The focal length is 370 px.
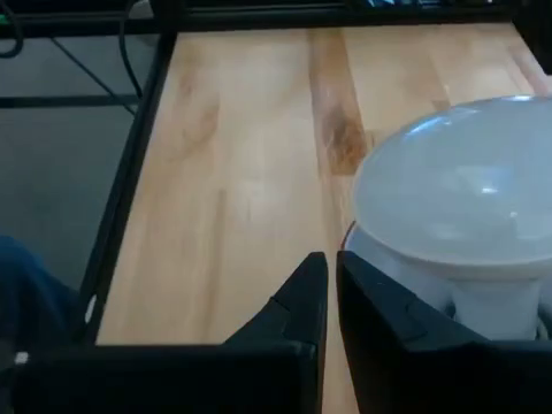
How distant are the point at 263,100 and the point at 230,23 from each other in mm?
142

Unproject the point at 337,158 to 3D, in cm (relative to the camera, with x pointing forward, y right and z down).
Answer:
(33.1, 5.5, -4.3)

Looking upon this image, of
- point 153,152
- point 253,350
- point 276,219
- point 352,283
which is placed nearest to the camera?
point 253,350

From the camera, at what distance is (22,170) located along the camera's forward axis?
1292mm

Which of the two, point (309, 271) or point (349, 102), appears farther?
point (349, 102)

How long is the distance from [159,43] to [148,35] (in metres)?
0.020

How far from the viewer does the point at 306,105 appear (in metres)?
0.376

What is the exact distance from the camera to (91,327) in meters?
0.259

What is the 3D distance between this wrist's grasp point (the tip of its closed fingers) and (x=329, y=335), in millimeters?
151

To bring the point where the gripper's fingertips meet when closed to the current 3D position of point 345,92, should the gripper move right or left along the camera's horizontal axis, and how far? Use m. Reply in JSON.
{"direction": "right", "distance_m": 0.052}

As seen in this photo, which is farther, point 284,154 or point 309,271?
point 284,154

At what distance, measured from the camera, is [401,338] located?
6.0 centimetres

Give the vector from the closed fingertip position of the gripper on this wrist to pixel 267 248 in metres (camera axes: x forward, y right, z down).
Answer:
(0.176, -0.026, 0.013)

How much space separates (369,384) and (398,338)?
0.073 ft

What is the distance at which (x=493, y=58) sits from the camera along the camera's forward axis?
0.405 metres

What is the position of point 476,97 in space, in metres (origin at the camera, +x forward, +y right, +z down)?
(0.369, 0.207, -0.113)

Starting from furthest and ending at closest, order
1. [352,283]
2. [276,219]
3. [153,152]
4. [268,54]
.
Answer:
[268,54] → [153,152] → [276,219] → [352,283]

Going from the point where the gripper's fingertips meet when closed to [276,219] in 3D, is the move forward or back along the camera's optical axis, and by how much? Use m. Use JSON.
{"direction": "forward", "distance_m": 0.191}

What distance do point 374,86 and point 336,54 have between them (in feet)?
0.228

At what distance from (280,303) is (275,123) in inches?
12.02

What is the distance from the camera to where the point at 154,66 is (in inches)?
16.91

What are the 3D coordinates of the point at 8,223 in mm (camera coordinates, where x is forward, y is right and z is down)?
(1164, -781, 49)

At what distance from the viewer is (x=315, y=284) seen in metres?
0.082

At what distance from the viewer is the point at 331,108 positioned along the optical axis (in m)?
0.370

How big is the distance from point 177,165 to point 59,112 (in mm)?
1343

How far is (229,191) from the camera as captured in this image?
31.8 centimetres

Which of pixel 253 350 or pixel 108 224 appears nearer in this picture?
pixel 253 350
